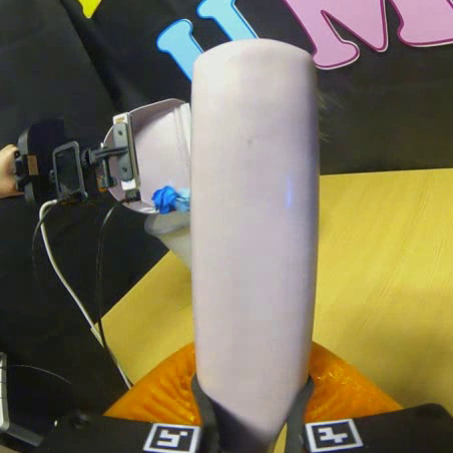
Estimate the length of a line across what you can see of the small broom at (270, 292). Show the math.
Physical size ≈ 3.6 cm
Opposite edges: (193, 291), (315, 294)
Apparent size = √((315 - 193)² + (294 - 291)²) = 122 px
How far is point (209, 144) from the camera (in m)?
0.086
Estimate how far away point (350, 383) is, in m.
0.088
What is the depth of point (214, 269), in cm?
8.6
